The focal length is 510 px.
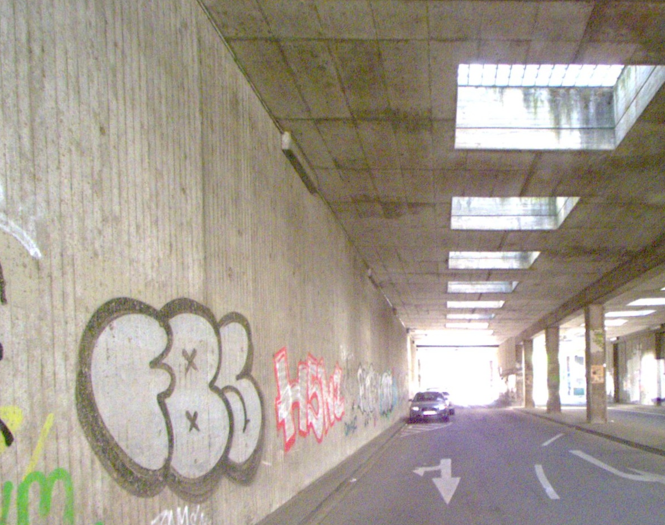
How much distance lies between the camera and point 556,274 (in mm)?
14370

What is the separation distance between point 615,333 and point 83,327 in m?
35.9

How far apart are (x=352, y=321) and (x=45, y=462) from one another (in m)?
9.46

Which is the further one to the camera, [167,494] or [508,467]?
[508,467]

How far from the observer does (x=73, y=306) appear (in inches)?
134

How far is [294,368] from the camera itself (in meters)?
7.45

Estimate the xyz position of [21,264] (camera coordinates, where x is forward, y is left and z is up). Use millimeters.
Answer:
(3114, 1529, -61)

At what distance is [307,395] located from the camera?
7992 millimetres

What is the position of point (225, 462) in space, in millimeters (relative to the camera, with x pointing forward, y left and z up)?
(4975, 1023, -1913)

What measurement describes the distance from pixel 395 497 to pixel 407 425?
563 inches

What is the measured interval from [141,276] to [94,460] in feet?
4.44

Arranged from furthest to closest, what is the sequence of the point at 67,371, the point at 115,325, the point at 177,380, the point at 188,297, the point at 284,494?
the point at 284,494 → the point at 188,297 → the point at 177,380 → the point at 115,325 → the point at 67,371

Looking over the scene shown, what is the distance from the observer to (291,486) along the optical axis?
268 inches

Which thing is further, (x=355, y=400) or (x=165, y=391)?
(x=355, y=400)

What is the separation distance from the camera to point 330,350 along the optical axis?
9.73m

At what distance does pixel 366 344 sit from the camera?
46.2 ft

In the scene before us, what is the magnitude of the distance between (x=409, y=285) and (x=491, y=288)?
3361 millimetres

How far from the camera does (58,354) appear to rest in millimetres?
3214

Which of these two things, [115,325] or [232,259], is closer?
[115,325]

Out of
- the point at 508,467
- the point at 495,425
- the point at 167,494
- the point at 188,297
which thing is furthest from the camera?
the point at 495,425

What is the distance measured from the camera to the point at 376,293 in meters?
16.8

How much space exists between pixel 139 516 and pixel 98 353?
1.15m

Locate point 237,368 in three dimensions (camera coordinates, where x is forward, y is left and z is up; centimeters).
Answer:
(550, 94, -110)
